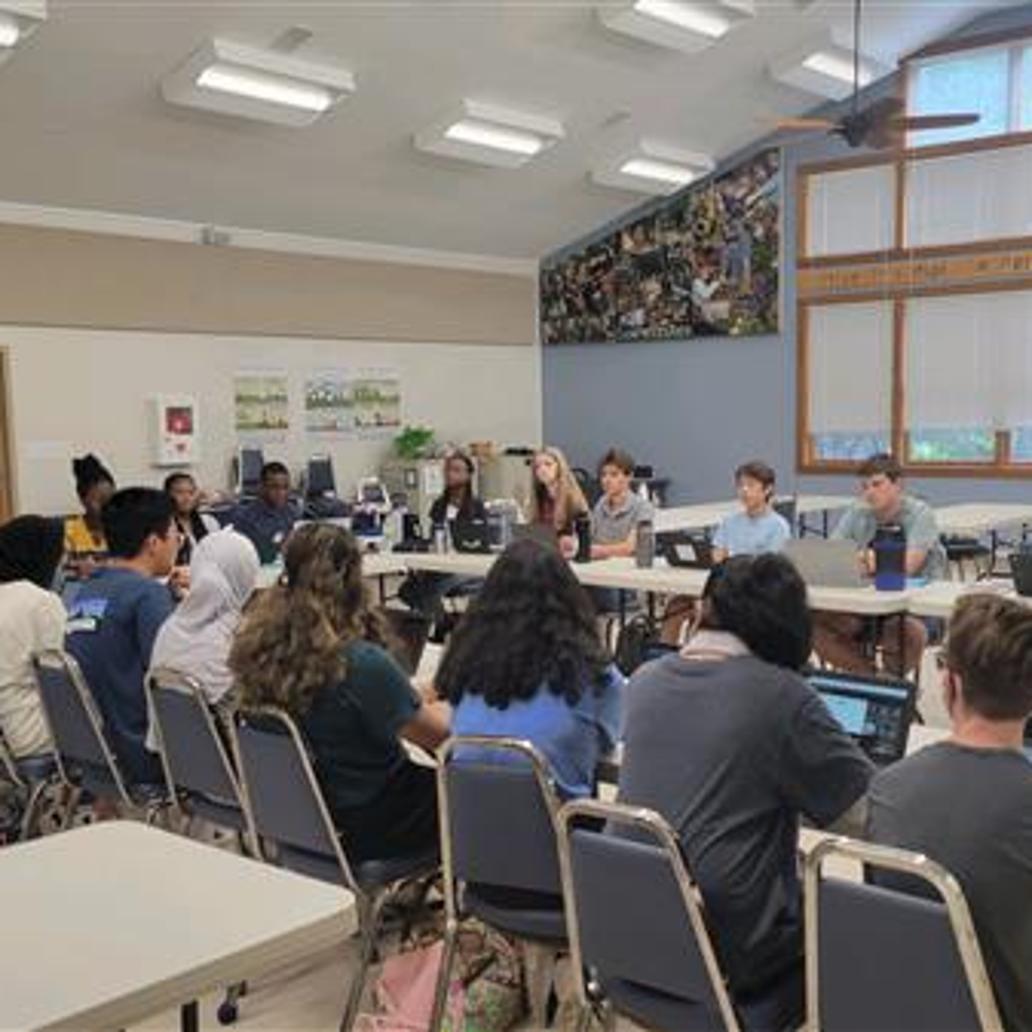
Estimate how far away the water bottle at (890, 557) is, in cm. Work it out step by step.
Opposite edges: (888, 524), (888, 591)
Actual size: about 27.3 cm
Apparent size = 591 - 524 = 67 px
Focal length: about 1190 px
Distance = focal length * actual size / apparent size = 1190 * 27.3 / 67 = 484.9 cm
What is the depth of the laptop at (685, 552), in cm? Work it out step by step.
Opposite edges: (657, 547), (713, 551)
Actual size: about 27.5 cm
Apparent size = sqrt((713 - 657)^2 + (551 - 547)^2) = 56 px
Distance = focal length * actual size / apparent size = 1190 * 27.5 / 56 = 584.4 cm
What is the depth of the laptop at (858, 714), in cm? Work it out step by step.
Opposite edges: (811, 685), (914, 686)
Actual size: about 21.6 cm
Apparent size = sqrt((914 - 811)^2 + (686 - 685)^2) = 103 px
Distance = focal length * actual size / apparent size = 1190 * 21.6 / 103 = 249.6 cm
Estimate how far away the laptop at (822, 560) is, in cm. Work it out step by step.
Opposite edges: (786, 553), (862, 557)
Actual size: about 32.0 cm
Apparent size = sqrt((862 - 786)^2 + (557 - 553)^2) = 76 px
Distance = focal length * actual size / apparent size = 1190 * 32.0 / 76 = 501.1 cm
